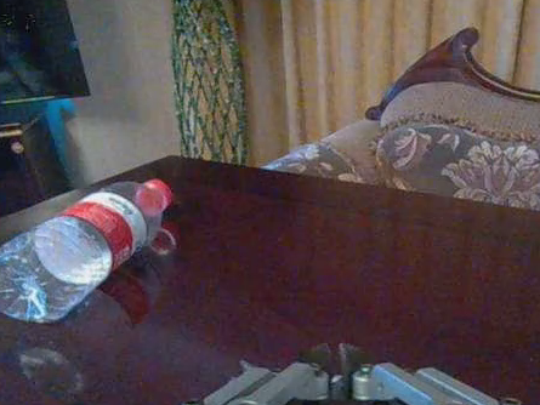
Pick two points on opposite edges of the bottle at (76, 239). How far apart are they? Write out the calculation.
Real span ≈ 5.4 cm
Opposite edges: (62, 215), (101, 280)
Apparent span = √((101 − 62)² + (280 − 215)²) = 76 px
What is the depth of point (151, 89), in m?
2.67
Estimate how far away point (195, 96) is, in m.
2.10
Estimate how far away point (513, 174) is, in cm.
130.8
